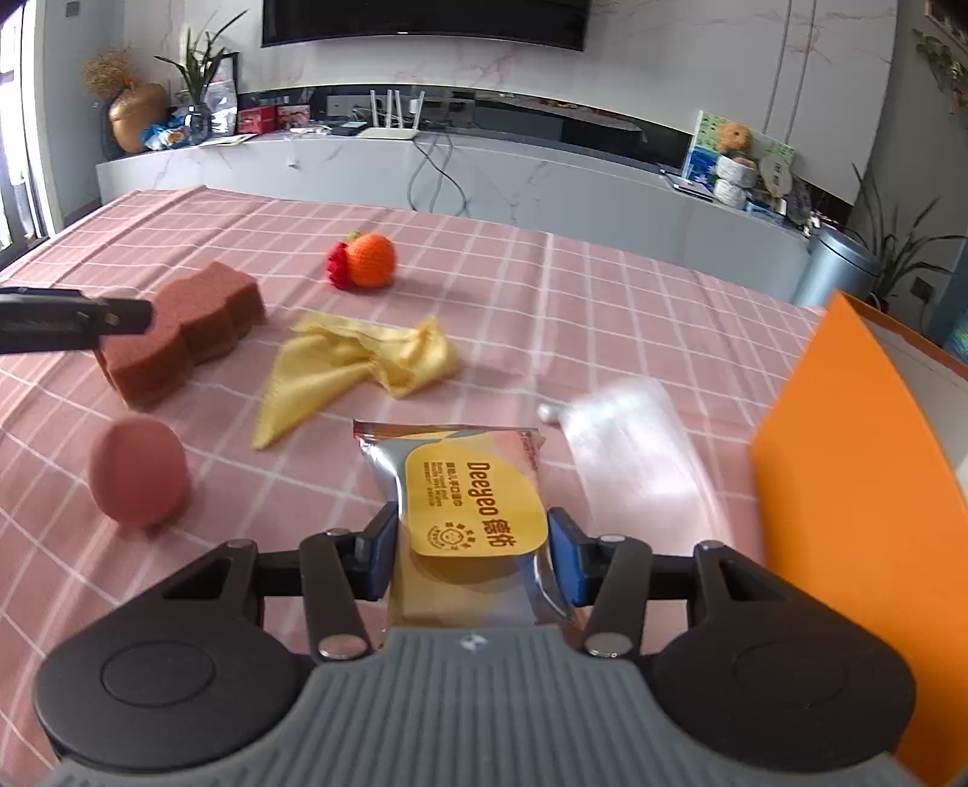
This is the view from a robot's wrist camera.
Operator: If the camera had to dodge the brown plush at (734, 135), which way should it dodge, left or right?
Robot: left
Operator: Would you need to add to the brown plush's x-coordinate to reach the centre's x?
Robot: no
Operator: A hand reaching in from which edge of the photo is more likely to knock the orange box at (858, 454), right or left?
Robot: right
